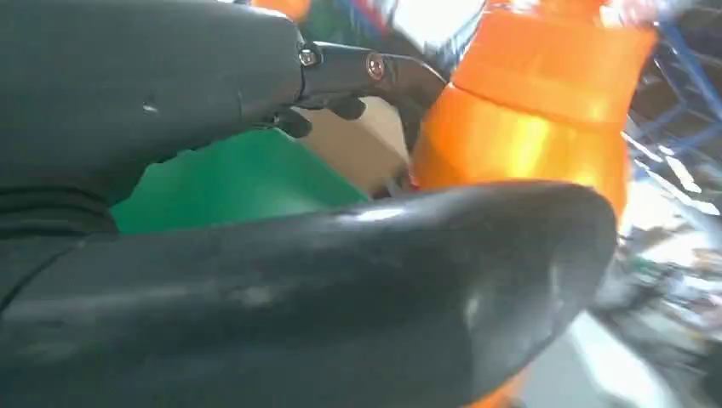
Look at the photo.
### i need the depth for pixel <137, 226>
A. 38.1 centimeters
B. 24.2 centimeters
A. 38.1 centimeters

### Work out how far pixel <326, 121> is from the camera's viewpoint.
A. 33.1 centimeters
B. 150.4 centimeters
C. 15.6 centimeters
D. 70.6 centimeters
D. 70.6 centimeters

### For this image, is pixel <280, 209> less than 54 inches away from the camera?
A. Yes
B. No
A. Yes

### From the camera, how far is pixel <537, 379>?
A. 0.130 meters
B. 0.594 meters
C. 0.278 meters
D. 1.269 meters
D. 1.269 meters

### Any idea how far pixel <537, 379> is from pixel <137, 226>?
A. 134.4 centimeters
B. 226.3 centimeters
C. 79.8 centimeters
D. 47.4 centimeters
A. 134.4 centimeters

